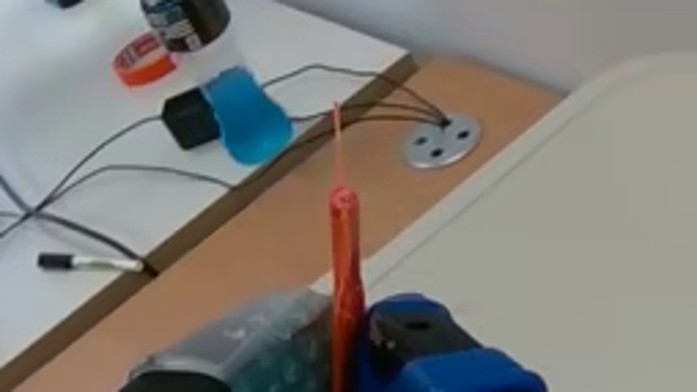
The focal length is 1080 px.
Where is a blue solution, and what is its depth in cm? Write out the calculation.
Pixel: (253, 124)
Edge pixels: (212, 79), (275, 155)
Size in pixels = √((275 - 212)² + (155 - 79)²) = 99 px
Actual size ≈ 9.3 cm
Distance = focal length × actual size / size in pixels = 1080 × 9.3 / 99 = 101.5 cm
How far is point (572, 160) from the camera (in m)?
0.540
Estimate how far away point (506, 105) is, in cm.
98.2
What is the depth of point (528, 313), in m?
0.479
